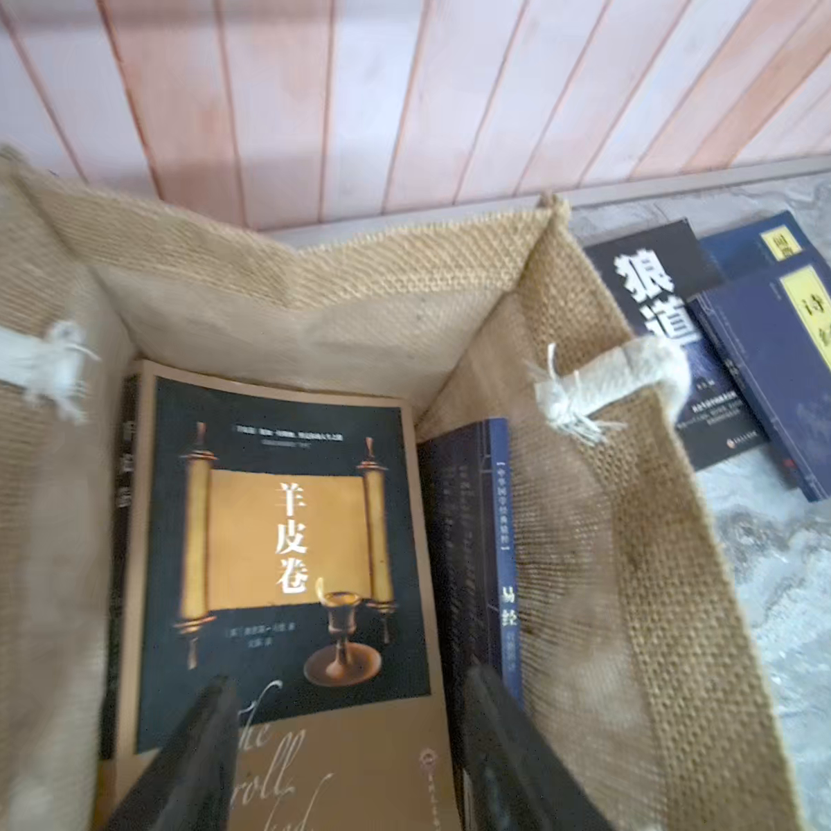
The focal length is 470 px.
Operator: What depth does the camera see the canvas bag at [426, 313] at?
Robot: I'd estimate 18.3 cm.
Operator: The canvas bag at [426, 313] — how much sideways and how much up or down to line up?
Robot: 2.9 cm right and 4.2 cm up should do it.
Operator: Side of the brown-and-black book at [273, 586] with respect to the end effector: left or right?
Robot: I'd say left.
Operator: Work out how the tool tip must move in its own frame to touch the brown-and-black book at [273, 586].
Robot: The TCP reaches the brown-and-black book at [273, 586] after a tool-frame translation of 3.4 cm left, 6.4 cm down and 9.0 cm forward.
